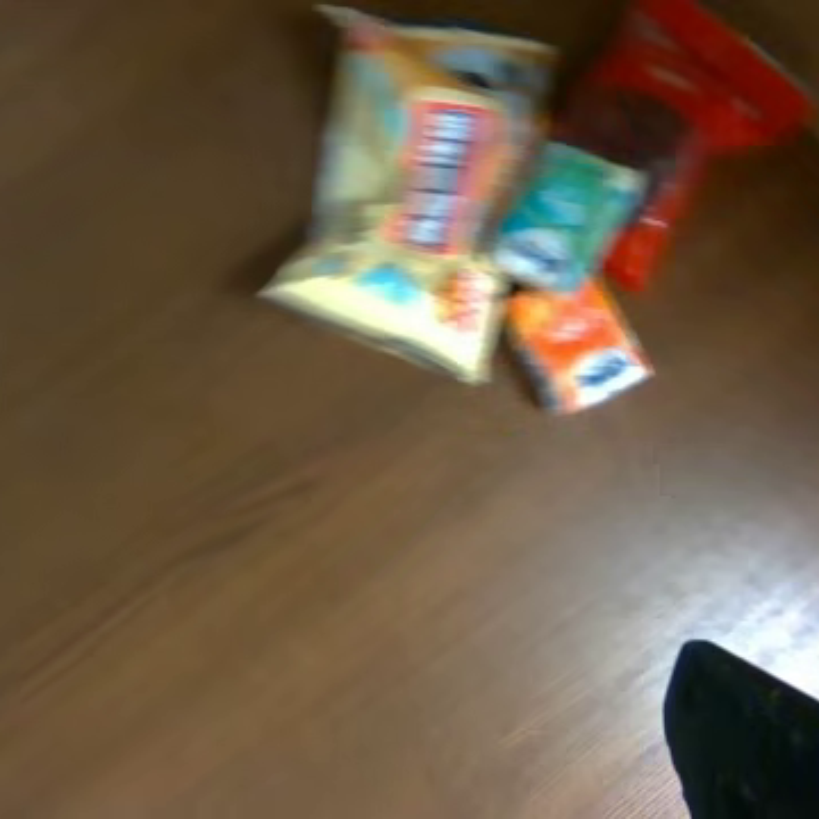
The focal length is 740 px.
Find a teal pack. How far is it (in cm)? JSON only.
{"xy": [572, 208], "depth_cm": 42.4}
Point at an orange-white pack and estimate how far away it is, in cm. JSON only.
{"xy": [572, 340], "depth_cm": 43.7}
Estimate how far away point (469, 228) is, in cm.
43.1
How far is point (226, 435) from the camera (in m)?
0.46
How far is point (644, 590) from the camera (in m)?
0.43
